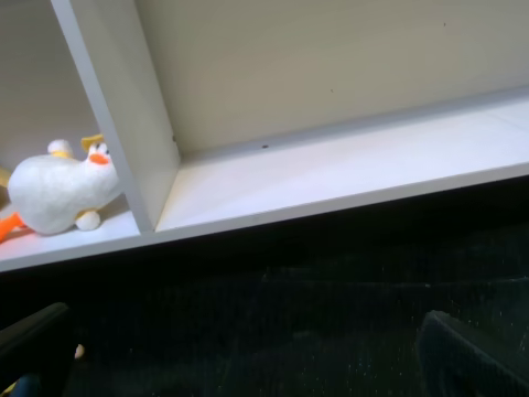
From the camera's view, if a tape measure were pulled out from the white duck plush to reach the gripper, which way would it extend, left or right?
right
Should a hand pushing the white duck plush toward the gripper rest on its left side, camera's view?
yes
